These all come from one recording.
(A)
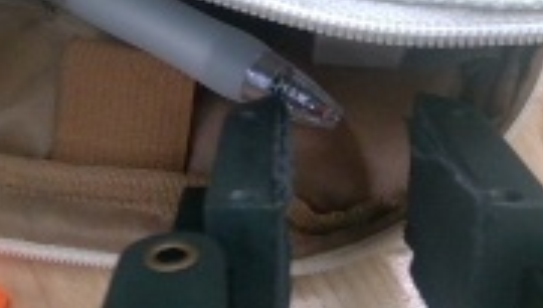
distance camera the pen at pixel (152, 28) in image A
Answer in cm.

11.9

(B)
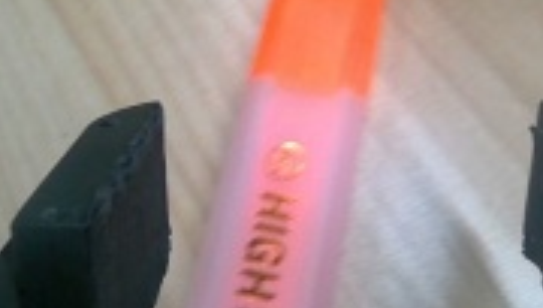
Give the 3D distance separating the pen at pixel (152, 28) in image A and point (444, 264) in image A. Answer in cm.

6.7

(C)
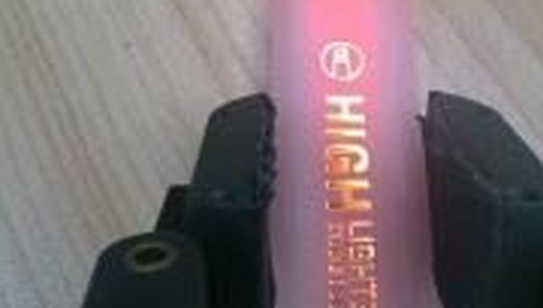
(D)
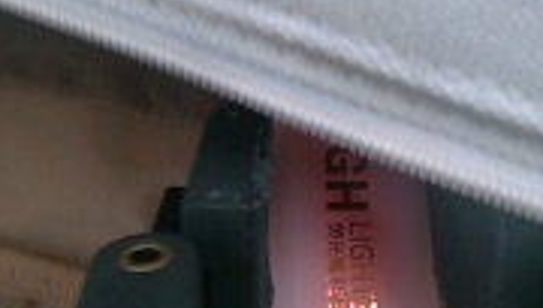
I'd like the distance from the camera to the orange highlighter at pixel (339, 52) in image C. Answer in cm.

9.1

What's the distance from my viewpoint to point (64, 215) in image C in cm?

11.3

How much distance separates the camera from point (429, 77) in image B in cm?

13.8

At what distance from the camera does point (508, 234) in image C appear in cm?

6.8

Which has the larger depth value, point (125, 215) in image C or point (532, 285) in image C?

point (125, 215) in image C

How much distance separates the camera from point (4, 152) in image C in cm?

11.7

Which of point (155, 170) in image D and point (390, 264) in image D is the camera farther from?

point (155, 170) in image D

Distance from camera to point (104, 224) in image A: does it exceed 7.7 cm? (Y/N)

Y

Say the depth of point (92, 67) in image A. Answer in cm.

12.4

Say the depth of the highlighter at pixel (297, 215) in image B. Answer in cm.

11.5

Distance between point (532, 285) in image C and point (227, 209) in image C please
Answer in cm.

3.4

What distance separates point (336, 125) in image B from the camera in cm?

12.2

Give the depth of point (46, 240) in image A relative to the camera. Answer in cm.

12.2

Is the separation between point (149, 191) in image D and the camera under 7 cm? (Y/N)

N

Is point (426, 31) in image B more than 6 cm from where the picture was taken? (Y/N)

Y

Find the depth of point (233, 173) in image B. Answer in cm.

12.1

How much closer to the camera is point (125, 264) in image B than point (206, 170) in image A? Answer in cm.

4.7

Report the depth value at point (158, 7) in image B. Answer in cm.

14.8

